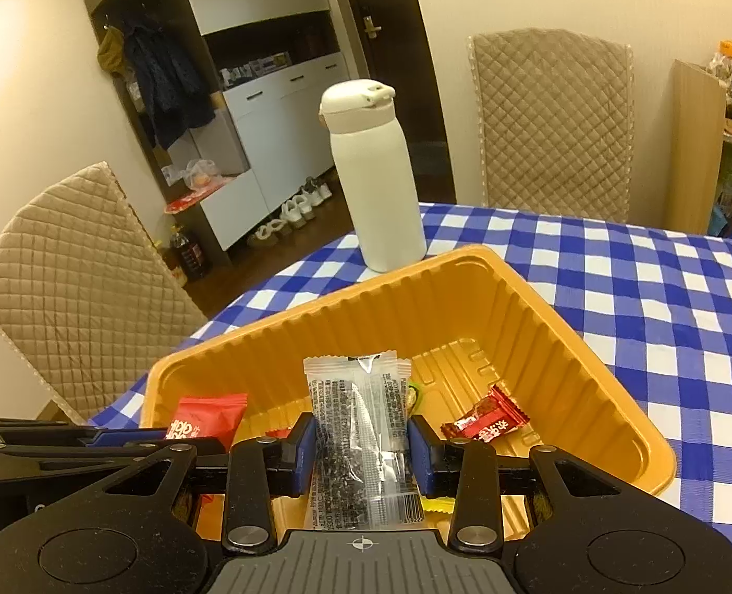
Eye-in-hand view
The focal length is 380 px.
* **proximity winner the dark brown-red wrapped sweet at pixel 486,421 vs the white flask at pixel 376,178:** dark brown-red wrapped sweet
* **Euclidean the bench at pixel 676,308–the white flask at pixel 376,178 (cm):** 29.4
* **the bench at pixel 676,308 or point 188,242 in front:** bench at pixel 676,308
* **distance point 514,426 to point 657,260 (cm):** 25.5
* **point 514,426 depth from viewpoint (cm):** 21.7
